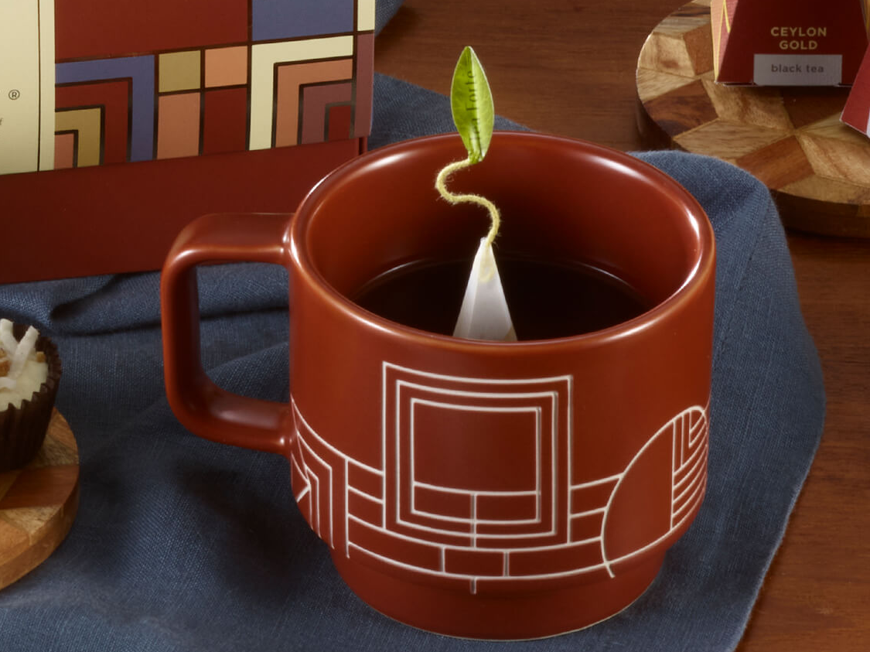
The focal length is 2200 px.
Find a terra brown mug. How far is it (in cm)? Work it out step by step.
Location: (464, 414)
Opposite edges: (187, 227), (698, 505)
Apparent size = √((698 − 187)² + (505 − 227)²) = 582 px
Actual size ≈ 12.2 cm
Depth = focal length × actual size ÷ apparent size = 2200 × 12.2 ÷ 582 = 46.1 cm
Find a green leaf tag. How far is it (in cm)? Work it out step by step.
Location: (472, 105)
Opposite edges: (466, 46), (478, 162)
Apparent size = √((478 − 466)² + (162 − 46)²) = 117 px
Actual size ≈ 2.4 cm
Depth = focal length × actual size ÷ apparent size = 2200 × 2.4 ÷ 117 = 45.1 cm
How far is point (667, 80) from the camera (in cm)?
64.4
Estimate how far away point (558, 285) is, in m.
0.499
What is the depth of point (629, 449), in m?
0.450
